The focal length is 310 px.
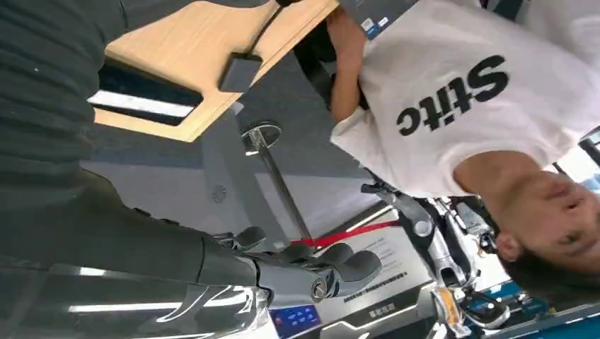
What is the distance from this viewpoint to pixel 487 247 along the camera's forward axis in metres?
3.803

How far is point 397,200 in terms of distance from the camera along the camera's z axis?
66.16 inches

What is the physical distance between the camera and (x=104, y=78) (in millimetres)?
377

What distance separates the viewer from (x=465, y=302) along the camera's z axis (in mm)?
1770

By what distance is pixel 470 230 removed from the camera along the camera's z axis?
12.337ft

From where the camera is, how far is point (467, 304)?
177.5 cm
